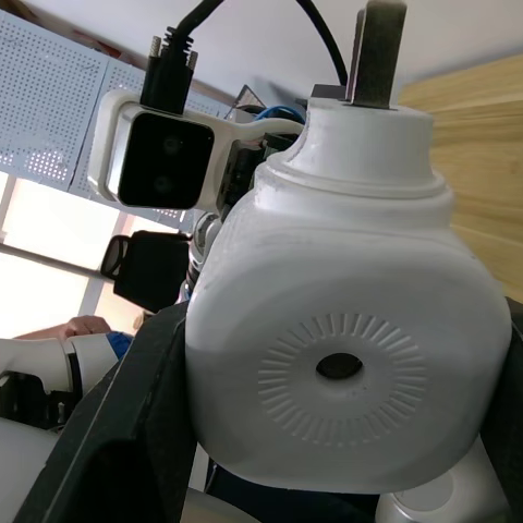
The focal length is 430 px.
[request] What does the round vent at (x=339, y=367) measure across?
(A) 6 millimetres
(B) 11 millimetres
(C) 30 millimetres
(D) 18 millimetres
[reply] C
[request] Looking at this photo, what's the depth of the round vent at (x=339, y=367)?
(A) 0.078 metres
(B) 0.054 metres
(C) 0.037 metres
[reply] A
